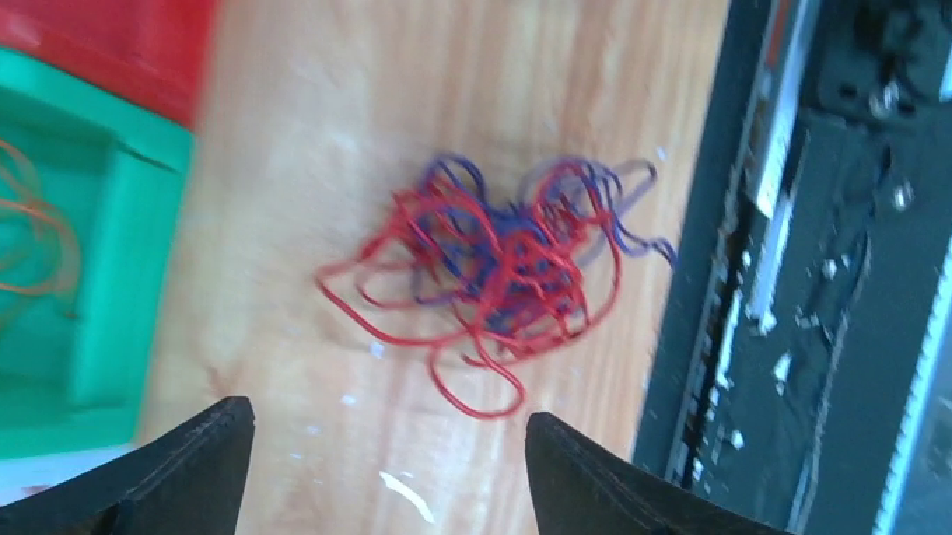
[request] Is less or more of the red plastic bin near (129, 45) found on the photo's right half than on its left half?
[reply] Less
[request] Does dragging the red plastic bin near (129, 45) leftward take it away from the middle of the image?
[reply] Yes
